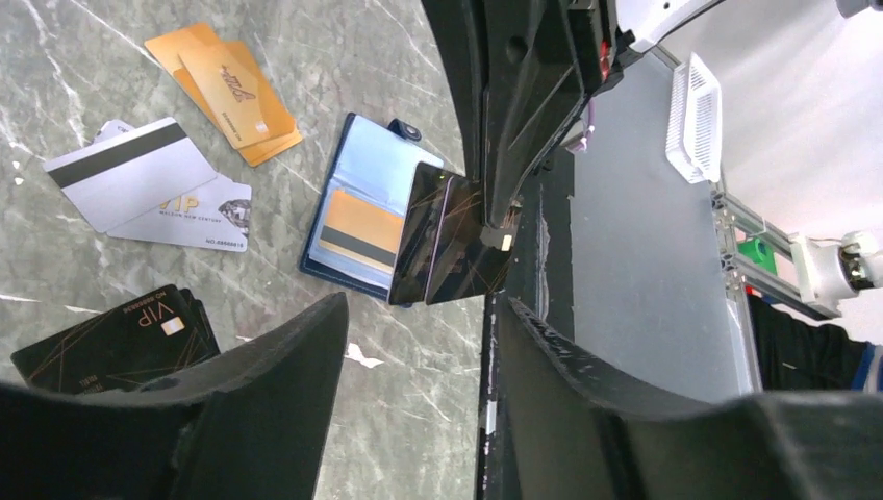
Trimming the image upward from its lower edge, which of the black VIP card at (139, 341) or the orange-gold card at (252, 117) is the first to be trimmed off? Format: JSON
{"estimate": "the black VIP card"}
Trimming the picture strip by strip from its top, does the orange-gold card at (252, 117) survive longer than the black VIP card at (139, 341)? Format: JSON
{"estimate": "no"}
